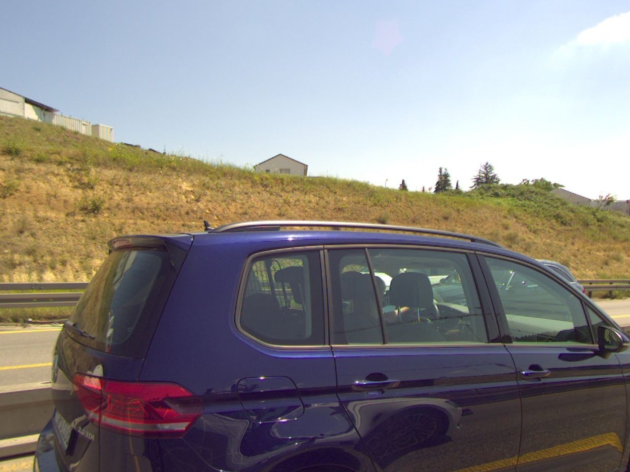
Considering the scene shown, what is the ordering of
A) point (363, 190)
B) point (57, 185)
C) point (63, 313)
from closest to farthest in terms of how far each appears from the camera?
point (63, 313), point (57, 185), point (363, 190)

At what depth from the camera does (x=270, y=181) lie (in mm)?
27039

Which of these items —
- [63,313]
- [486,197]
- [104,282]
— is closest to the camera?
[104,282]

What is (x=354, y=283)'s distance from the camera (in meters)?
2.16

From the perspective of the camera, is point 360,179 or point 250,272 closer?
point 250,272

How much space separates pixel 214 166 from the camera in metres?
25.5

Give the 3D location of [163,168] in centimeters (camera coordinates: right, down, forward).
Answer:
(-736, -316, 2345)

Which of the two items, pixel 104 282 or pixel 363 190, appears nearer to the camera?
pixel 104 282

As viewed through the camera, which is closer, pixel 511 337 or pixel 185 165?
pixel 511 337

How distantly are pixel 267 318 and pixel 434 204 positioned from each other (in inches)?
1274

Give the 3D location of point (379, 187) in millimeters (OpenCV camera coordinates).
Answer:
(4199, -3066, 33118)

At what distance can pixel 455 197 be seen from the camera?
3671 centimetres

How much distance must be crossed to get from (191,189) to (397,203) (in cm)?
1414

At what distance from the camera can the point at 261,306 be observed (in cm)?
304

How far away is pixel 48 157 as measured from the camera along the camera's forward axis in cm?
2037

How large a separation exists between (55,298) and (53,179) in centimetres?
1939

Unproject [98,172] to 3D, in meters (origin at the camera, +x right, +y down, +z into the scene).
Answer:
(-9.51, -2.70, 21.01)

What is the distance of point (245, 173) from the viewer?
26.7 metres

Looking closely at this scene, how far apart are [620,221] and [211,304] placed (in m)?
52.2

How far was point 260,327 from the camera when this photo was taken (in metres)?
2.97

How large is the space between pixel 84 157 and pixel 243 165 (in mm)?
8807

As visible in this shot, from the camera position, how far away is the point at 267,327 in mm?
2932

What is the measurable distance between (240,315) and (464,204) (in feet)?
117
